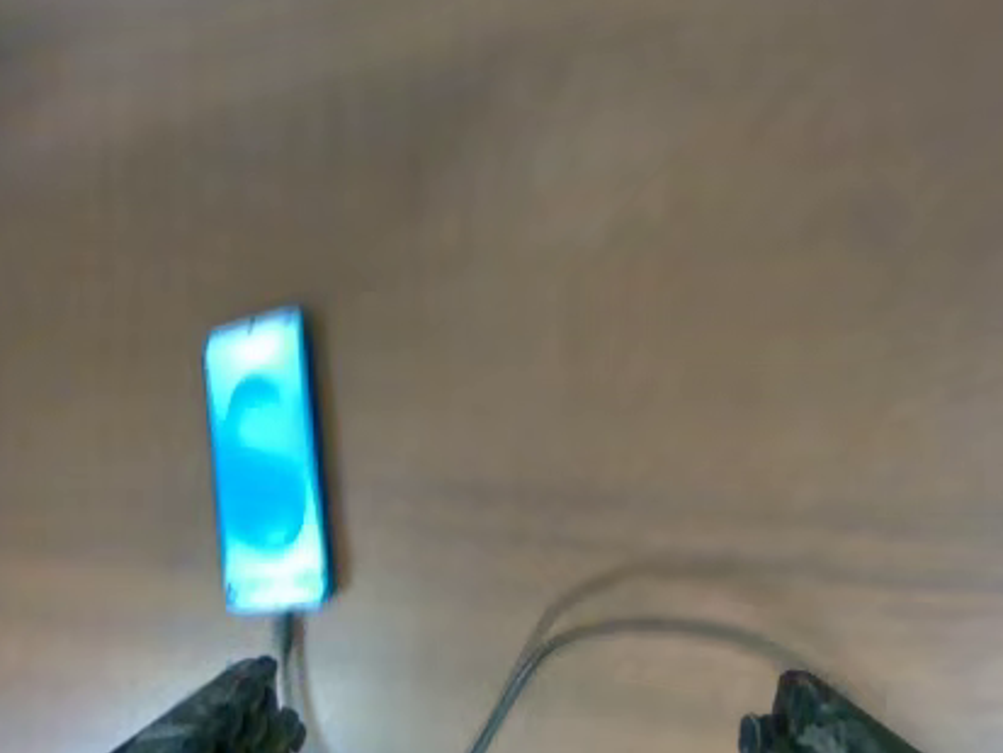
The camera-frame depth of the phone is 43.5 cm.
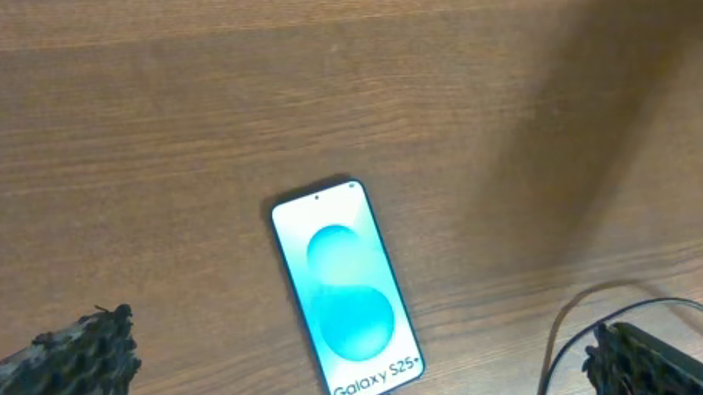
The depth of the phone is 37.2 cm.
